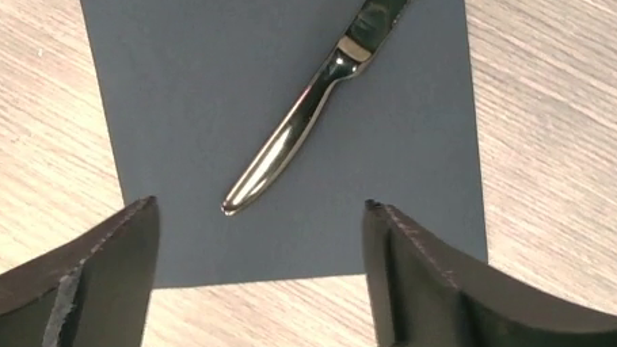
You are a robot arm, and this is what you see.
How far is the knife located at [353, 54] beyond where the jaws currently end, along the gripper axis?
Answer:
Approximately 12.8 centimetres.
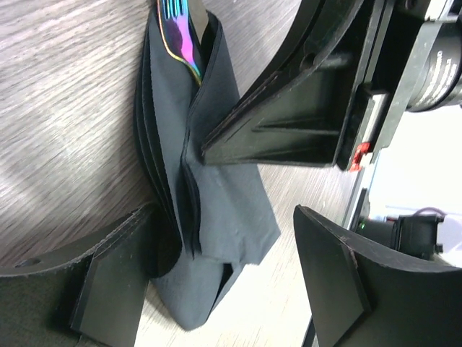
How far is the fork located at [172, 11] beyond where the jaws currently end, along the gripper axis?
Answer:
Approximately 8.4 centimetres.
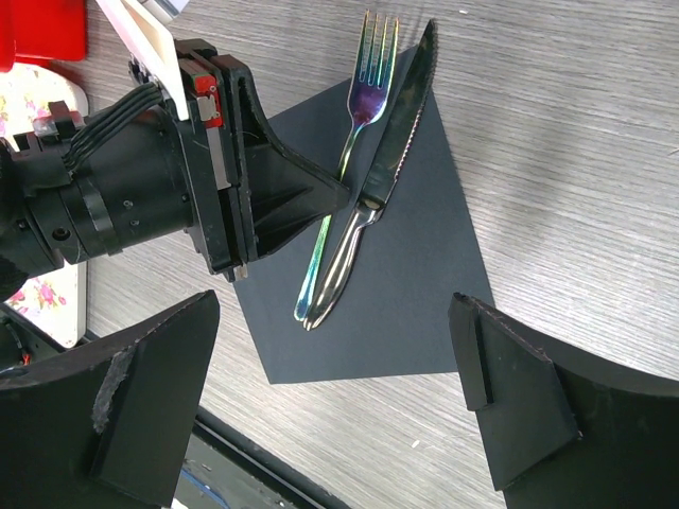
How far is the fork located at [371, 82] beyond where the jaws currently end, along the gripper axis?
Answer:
Approximately 15.8 centimetres.
